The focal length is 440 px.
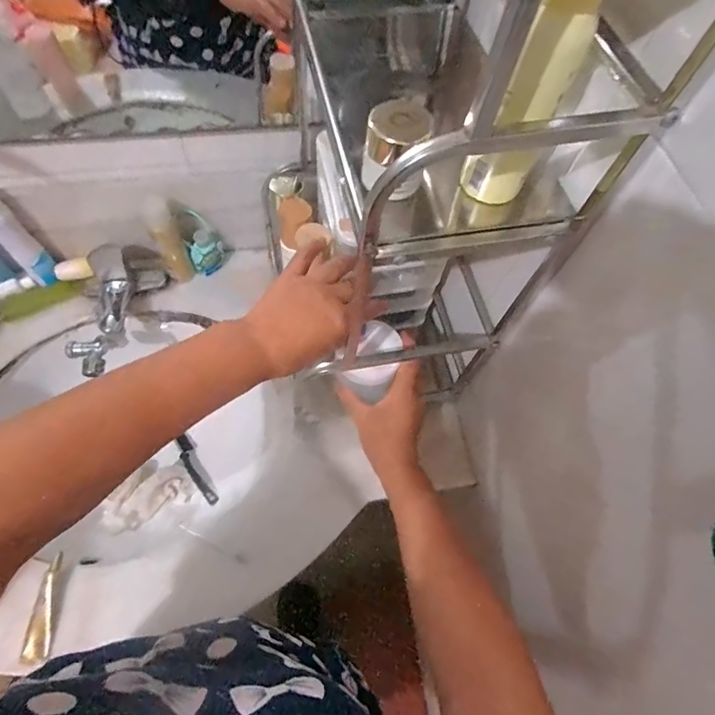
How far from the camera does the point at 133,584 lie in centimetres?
50.1

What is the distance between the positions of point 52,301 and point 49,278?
3.4 cm

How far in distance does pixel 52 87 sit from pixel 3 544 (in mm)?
990

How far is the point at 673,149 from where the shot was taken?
246 mm

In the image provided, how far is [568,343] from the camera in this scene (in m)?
0.366

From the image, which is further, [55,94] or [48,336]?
[55,94]

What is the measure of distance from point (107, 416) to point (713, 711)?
1.531 feet

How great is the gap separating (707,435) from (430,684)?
27.9 centimetres

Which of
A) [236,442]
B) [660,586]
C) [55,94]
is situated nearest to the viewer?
[660,586]

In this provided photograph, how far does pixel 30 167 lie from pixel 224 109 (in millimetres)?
478

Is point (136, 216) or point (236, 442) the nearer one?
point (136, 216)

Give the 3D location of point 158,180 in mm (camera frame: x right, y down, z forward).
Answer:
(-268, -238, 577)

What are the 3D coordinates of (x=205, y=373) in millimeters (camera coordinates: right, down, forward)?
(-112, 11, 318)

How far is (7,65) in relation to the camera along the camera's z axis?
74.4 cm

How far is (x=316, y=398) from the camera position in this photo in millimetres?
572

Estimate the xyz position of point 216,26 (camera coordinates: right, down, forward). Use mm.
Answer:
(-289, -679, 880)

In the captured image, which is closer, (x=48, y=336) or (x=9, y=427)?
(x=9, y=427)

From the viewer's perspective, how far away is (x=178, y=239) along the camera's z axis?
0.630m

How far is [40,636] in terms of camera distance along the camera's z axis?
46.8cm

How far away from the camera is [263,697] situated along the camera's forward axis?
254 millimetres

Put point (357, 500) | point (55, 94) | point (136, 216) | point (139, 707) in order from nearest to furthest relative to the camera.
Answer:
point (139, 707) → point (357, 500) → point (136, 216) → point (55, 94)

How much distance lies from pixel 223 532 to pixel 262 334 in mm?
309

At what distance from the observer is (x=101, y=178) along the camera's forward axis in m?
0.567
